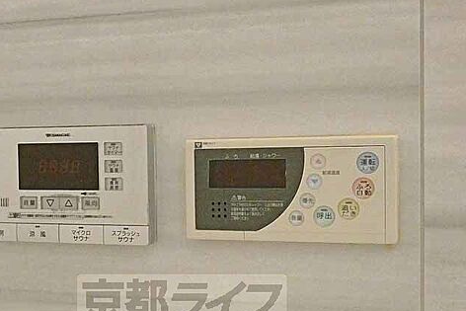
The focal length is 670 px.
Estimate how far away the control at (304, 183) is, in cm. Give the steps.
Endpoints: (184, 188), (398, 188)
Actual size ~ 21.0 cm
Apparent size = 398 - 184 = 214 px
Depth = focal length * actual size / apparent size = 670 * 21.0 / 214 = 65.7 cm
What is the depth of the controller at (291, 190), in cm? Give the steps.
Endpoints: (185, 190), (398, 190)
Actual size ~ 20.9 cm
Apparent size = 398 - 185 = 213 px
Depth = focal length * actual size / apparent size = 670 * 20.9 / 213 = 65.7 cm
